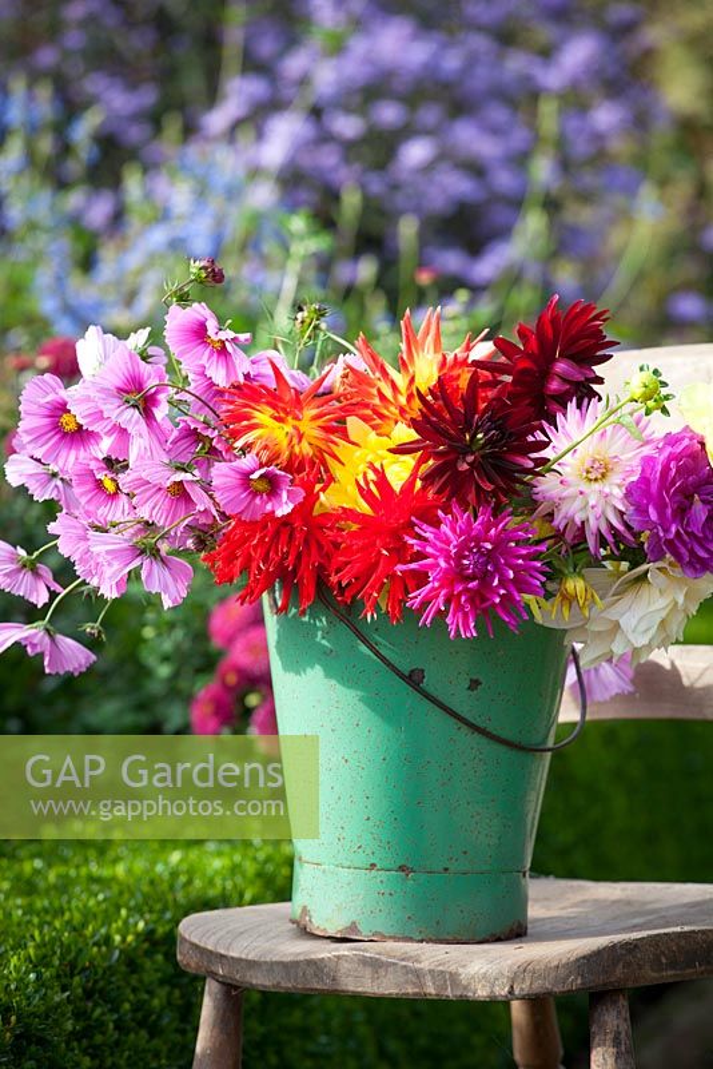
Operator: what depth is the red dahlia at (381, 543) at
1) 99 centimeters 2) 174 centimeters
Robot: 2
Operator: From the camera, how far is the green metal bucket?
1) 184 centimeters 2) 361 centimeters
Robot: 1
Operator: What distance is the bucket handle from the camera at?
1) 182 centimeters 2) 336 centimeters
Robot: 1
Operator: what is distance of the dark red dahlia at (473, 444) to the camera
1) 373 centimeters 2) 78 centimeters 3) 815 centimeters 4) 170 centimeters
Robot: 4
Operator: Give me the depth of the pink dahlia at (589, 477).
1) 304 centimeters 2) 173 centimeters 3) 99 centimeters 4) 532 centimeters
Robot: 2
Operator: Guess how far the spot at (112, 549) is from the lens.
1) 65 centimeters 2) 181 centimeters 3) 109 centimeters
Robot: 2
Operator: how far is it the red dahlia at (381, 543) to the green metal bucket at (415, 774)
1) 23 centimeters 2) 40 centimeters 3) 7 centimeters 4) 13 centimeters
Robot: 1
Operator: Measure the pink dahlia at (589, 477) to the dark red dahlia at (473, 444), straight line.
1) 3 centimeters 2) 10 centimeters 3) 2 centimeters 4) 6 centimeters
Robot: 2
